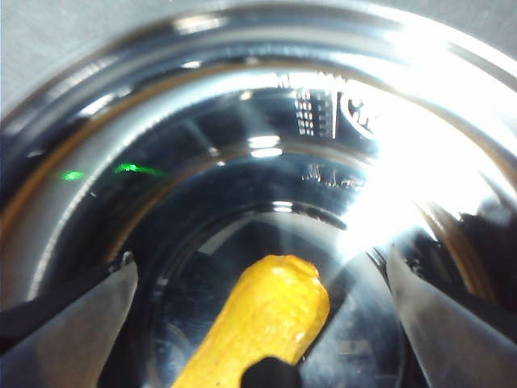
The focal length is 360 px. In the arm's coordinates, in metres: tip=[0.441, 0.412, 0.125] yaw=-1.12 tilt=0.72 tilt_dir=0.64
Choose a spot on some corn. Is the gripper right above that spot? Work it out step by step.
Corn: pixel (266, 319)
Spot straight below the gripper: (268, 267)
Offset right in the image ≈ -0.002 m
Offset up in the image ≈ -0.019 m
Image right, in the arm's axes = (cos(yaw), sin(yaw)) = (cos(-1.12), sin(-1.12)) = (0.436, -0.900)
Image up, in the arm's axes = (-sin(yaw), cos(yaw)) = (0.900, 0.436)
Move = offset right * image right + offset up * image up = -0.002 * (0.436, -0.900) + (-0.019) * (0.900, 0.436) = (-0.018, -0.006) m
Goal = tip + move = (0.441, 0.412) + (-0.018, -0.006) = (0.423, 0.406) m
Distance to move = sqrt((-0.018)^2 + (-0.006)^2) = 0.019 m
Lined up (within 0.02 m)? 0.019 < 0.02, so yes
